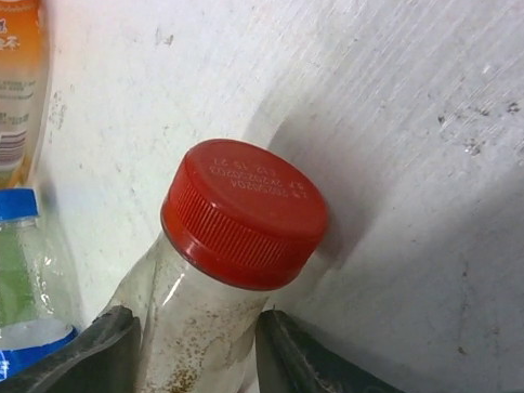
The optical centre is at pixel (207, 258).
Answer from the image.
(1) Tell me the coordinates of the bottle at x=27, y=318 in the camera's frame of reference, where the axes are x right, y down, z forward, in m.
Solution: (-0.110, 0.037, 0.286)
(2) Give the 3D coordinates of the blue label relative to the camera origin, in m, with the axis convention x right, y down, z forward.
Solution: (-0.120, 0.062, 0.278)
